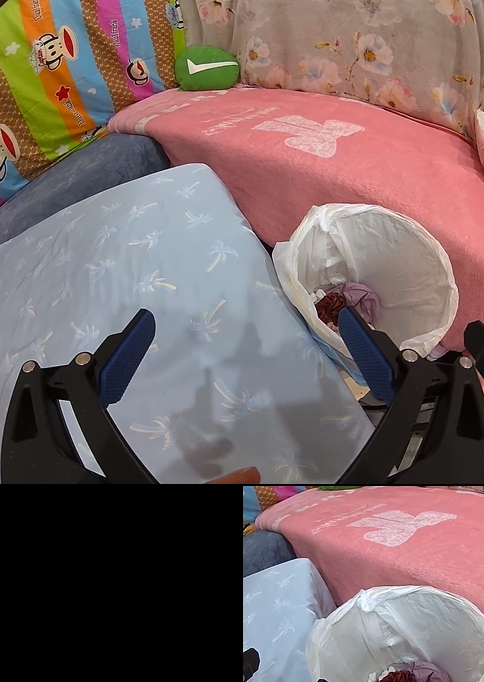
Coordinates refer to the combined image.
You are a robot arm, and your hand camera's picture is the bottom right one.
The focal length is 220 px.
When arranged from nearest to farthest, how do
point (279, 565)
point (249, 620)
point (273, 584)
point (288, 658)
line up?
point (288, 658) → point (249, 620) → point (273, 584) → point (279, 565)

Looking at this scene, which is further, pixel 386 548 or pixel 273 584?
pixel 273 584

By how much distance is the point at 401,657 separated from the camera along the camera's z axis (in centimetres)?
43.8

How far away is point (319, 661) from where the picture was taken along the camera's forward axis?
10.49 inches

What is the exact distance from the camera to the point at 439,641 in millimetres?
382

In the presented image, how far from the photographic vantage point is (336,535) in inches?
22.30

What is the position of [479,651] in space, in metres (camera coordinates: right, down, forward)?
(0.165, 0.095, 0.271)

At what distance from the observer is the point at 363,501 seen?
33.79 inches

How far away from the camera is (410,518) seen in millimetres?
587

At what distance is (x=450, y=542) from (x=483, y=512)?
0.876 ft

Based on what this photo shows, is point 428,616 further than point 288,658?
Yes

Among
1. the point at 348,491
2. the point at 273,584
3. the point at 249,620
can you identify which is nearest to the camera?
the point at 249,620

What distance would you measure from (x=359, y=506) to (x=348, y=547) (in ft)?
1.176

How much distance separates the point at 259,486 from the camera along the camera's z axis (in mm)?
1028

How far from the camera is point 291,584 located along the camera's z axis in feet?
1.598

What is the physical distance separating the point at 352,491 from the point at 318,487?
369 millimetres

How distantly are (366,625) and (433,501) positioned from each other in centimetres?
55.7

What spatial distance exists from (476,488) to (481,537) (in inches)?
21.77

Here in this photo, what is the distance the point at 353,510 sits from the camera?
2.525ft

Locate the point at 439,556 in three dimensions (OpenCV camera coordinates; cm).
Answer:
(14.1, -5.5, 39.6)

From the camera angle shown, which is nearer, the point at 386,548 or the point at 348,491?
the point at 386,548

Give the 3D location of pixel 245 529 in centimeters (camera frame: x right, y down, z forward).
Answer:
(-69.7, -33.3, 110.1)

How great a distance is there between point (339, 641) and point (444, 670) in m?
0.223
